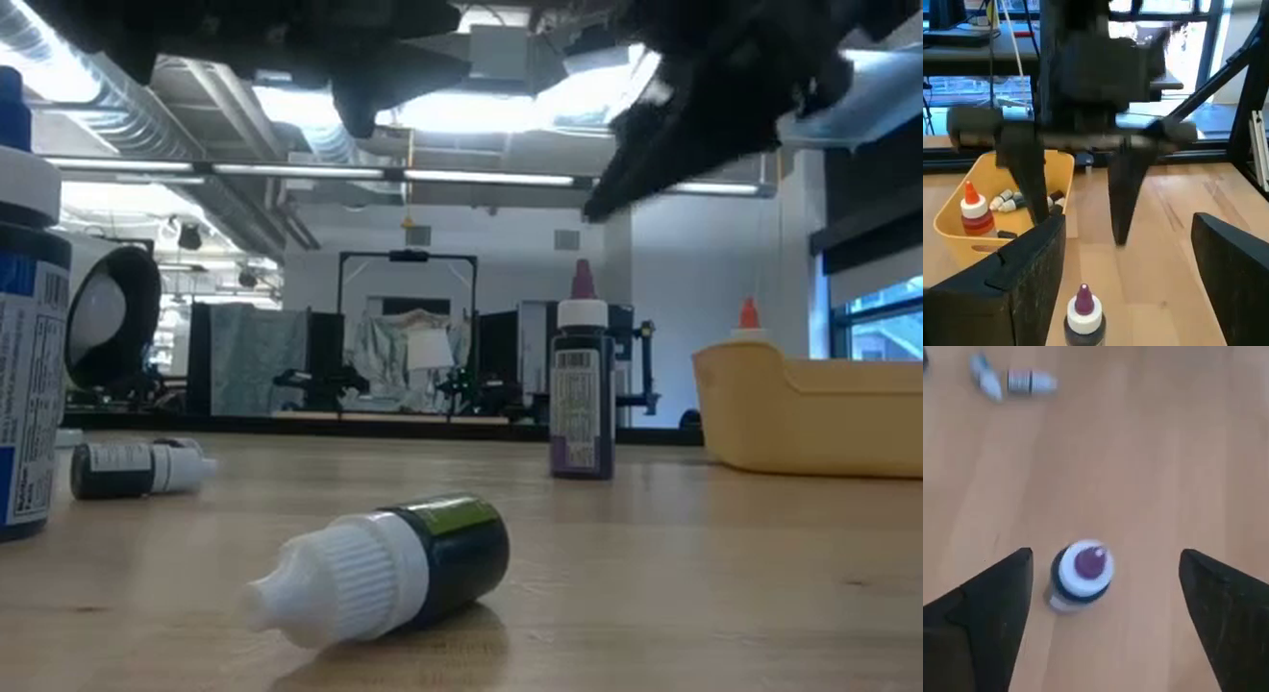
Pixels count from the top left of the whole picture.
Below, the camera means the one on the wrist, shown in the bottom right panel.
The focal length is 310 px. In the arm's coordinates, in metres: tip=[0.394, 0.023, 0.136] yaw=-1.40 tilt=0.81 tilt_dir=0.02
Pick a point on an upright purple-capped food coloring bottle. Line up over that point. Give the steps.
Upright purple-capped food coloring bottle: at (1083, 575)
Going straight down, the gripper lands at: (1077, 607)
Offset right in the image ~ 0.000 m
Offset up in the image ~ 0.013 m
Image right, in the arm's axes = (cos(yaw), sin(yaw)) = (cos(-1.40), sin(-1.40)) = (0.170, -0.985)
Image up, in the arm's axes = (-sin(yaw), cos(yaw)) = (0.985, 0.170)
Move = offset right * image right + offset up * image up = 0.000 * (0.170, -0.985) + 0.013 * (0.985, 0.170) = (0.013, 0.002) m
Target = tip + move = (0.394, 0.023) + (0.013, 0.002) = (0.407, 0.025) m
Distance to move = sqrt(0.013**2 + 0.002**2) = 0.013 m
Already lined up (within 0.02 m)? 0.013 < 0.02, so yes
